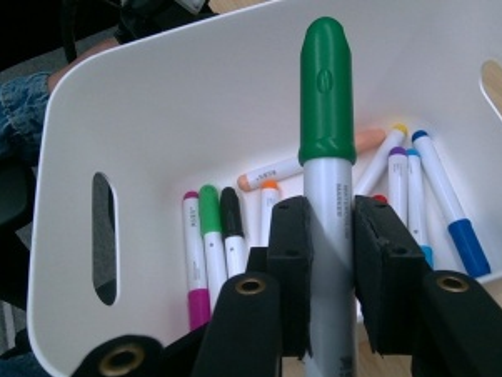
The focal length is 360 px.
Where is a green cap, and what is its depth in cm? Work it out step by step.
Pixel: (326, 70)
Opposite edges: (300, 91), (350, 89)
Apparent size = sqrt((350 - 300)^2 + (91 - 89)^2) = 50 px
True size: about 1.5 cm
Depth = focal length * true size / apparent size = 360 * 1.5 / 50 = 10.8 cm
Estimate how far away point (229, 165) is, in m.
0.317
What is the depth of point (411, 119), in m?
0.312
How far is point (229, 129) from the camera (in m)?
0.287
